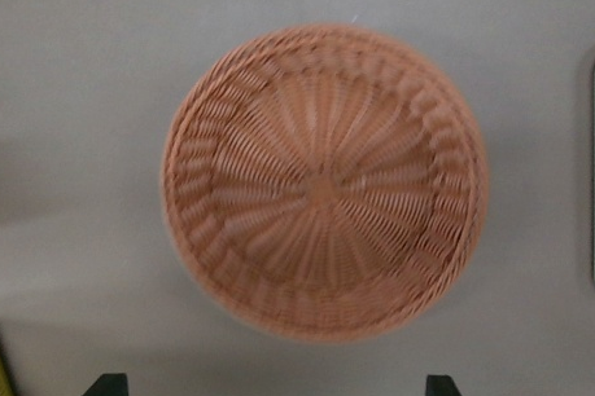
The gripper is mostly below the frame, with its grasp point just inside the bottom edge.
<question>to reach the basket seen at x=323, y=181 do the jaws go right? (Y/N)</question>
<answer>Y.</answer>
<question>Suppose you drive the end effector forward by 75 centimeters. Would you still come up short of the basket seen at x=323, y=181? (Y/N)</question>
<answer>N.</answer>
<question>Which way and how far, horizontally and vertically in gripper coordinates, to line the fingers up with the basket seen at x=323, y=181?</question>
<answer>Right 1.9 centimeters / up 3.6 centimeters.</answer>
